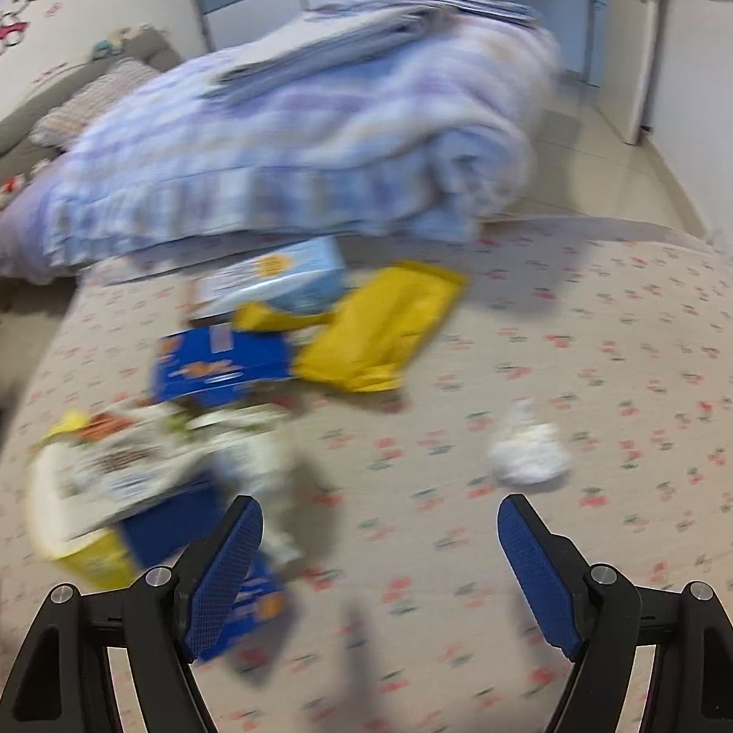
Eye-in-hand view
Question: Please state which is smaller in reality, the yellow wrapper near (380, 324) or the white tissue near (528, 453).
Answer: the white tissue

Question: To get the yellow wrapper over to the cherry-print cloth near (407, 648), would it have to move closer to the camera or farther from the camera?
Answer: closer

Question: In the displayed image, does the white tissue lie down or up relative to the cherry-print cloth near (407, 648)?
Answer: up

Question: Which vertical direction in the frame gets the white tissue over to the yellow wrapper?
Answer: up

Question: Given that the white tissue won't move, must the yellow wrapper go left or right to reach it?
Answer: right

Question: Which way across the photo must the cherry-print cloth near (407, 648) be dragged so that it reaches the white tissue? Answer right or left.
Answer: right

